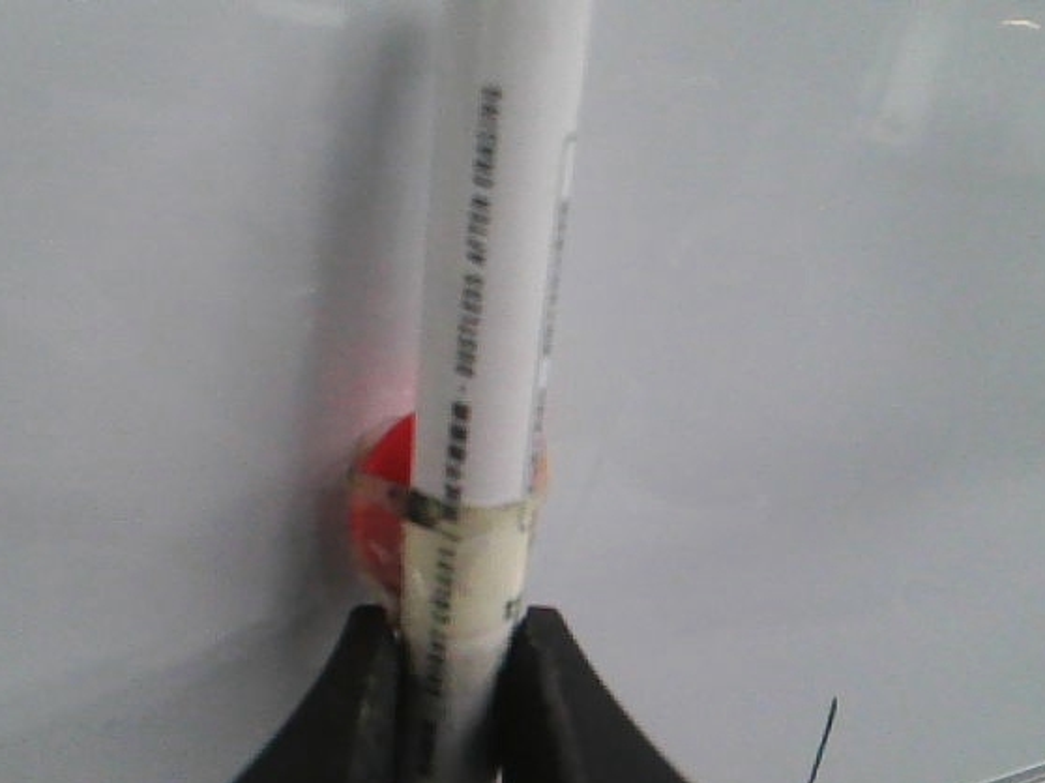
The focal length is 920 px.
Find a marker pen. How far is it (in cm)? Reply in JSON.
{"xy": [514, 55], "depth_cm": 8.9}
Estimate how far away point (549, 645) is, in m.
0.101
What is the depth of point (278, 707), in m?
0.140
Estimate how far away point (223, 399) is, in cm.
11.6
